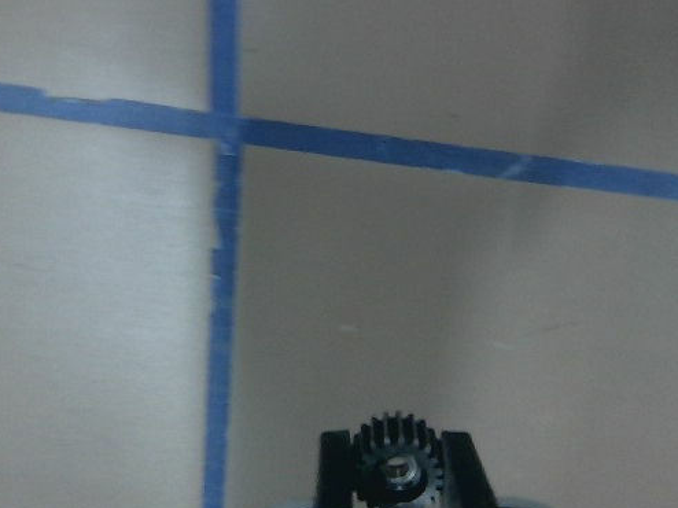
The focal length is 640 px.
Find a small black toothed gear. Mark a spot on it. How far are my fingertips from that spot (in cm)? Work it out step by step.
Where the fingertips would meet: pixel (394, 471), depth ≈ 16.0 cm
Small black toothed gear: pixel (398, 453), depth ≈ 14.3 cm
Forward = object depth - fingertip depth = 14.3 - 16.0 = -1.7 cm
Right of the fingertips ≈ 0.0 cm
Down from the fingertips ≈ -1.0 cm
Total distance = √(forward² + right² + down²) = √((-1.7)² + 0.0² + (-1.0)²) = 2.0 cm
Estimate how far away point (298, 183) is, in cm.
23.3
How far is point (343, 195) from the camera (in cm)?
23.5
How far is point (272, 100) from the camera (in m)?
0.222
